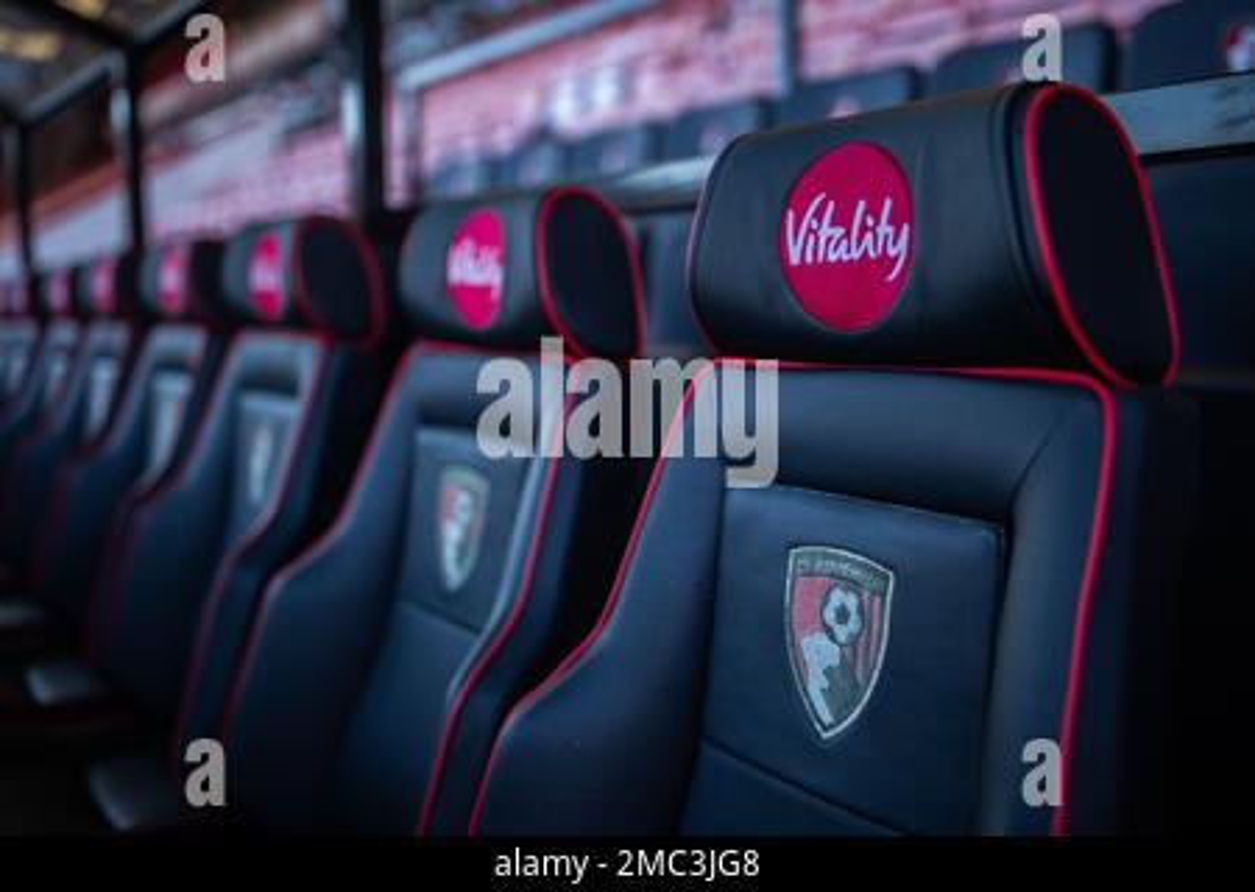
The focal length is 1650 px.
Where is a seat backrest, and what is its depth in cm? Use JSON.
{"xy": [896, 500], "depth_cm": 96.7}
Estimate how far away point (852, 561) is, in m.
0.984
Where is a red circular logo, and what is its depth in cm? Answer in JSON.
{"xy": [849, 238], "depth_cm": 92.7}
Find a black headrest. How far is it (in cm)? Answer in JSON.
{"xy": [941, 238], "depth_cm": 87.6}
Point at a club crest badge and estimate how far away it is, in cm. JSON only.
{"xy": [835, 631], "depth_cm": 99.0}
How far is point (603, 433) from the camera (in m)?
1.175
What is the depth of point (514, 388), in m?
1.253
